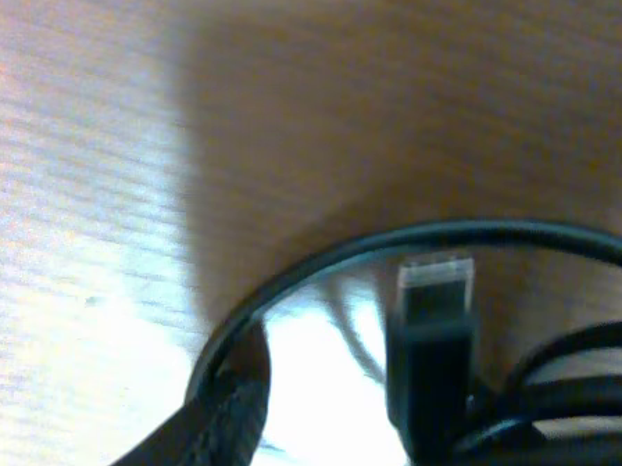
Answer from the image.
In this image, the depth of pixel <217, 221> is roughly 8.2 cm.
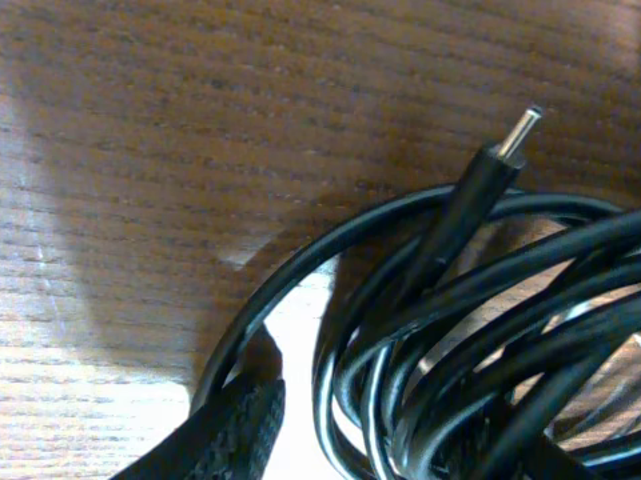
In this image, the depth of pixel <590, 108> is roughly 7.9 cm.
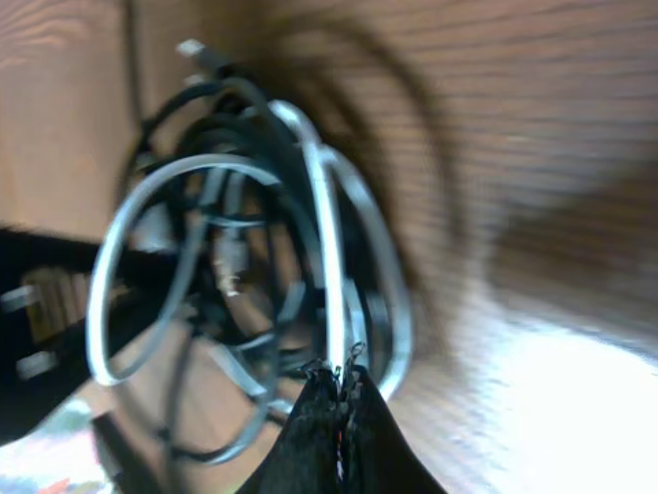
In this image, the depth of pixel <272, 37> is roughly 15.5 cm.
